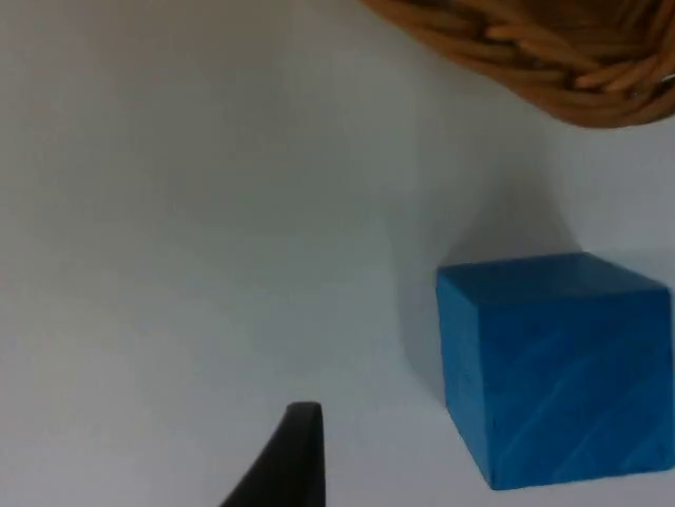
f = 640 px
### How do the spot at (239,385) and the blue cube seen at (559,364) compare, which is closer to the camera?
The blue cube seen at (559,364).

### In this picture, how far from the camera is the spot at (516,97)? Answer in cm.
19.1 cm.

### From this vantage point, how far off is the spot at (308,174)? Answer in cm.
19.3 cm.

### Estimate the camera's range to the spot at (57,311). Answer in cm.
19.8 cm.

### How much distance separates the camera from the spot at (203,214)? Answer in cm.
19.4 cm.

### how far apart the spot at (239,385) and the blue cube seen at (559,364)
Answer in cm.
9.8 cm.

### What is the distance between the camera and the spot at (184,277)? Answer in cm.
19.7 cm.

